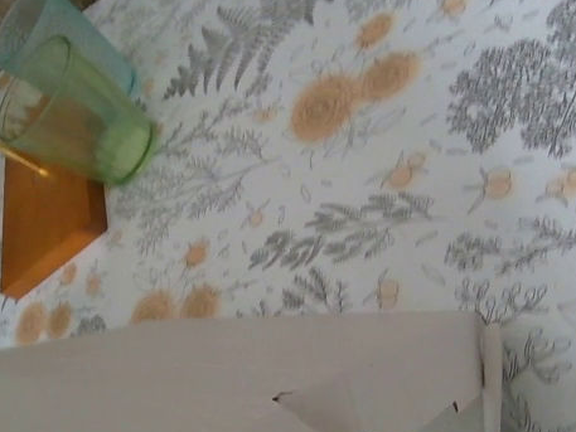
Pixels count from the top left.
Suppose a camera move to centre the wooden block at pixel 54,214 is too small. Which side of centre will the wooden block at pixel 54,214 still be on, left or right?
Left
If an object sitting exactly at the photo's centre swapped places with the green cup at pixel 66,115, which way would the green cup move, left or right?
Right
